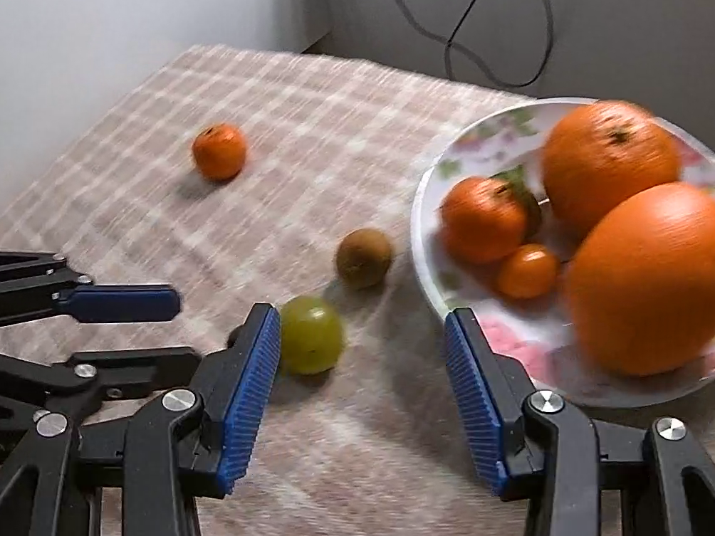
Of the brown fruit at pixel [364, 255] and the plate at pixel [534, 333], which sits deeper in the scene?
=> The brown fruit, I'd say.
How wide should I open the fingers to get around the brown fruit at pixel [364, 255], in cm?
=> The brown fruit at pixel [364, 255]: about 2.6cm.
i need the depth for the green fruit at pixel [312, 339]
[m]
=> It's roughly 0.177m from the lens.
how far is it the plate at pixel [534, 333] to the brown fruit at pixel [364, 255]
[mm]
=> approx 85mm
